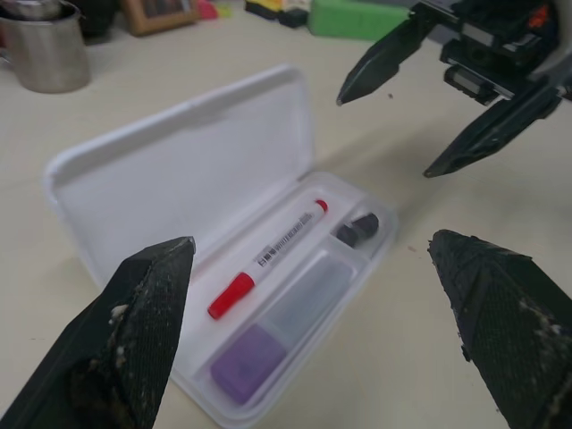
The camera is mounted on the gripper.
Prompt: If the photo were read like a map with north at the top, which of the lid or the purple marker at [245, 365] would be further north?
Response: the lid

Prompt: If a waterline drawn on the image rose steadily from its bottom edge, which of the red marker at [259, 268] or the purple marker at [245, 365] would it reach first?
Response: the purple marker

